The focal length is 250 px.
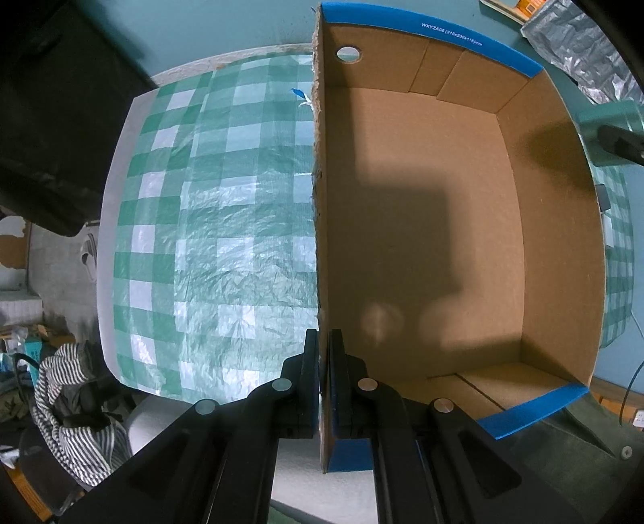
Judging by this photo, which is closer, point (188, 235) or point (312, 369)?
point (312, 369)

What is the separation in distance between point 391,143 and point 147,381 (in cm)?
36.1

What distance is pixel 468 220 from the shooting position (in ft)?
0.67

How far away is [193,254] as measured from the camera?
0.689ft

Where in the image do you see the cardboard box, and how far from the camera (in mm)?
(442, 241), 205 mm

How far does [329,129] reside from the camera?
0.686 feet

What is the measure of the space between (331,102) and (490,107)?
19.7 cm

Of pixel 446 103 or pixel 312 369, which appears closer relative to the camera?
pixel 312 369

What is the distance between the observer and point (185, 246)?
0.21 metres

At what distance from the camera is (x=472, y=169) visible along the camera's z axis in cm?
20.6

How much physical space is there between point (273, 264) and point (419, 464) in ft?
0.61

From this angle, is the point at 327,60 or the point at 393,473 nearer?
the point at 393,473

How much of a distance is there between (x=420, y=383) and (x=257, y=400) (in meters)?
0.18

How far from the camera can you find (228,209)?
210 mm

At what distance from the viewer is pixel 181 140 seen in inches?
8.41

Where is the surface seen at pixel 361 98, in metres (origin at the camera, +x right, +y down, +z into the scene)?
(0.043, -0.180, 0.210)

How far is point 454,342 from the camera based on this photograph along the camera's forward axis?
0.665 feet

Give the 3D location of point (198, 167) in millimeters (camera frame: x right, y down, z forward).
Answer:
(-124, -105, 212)
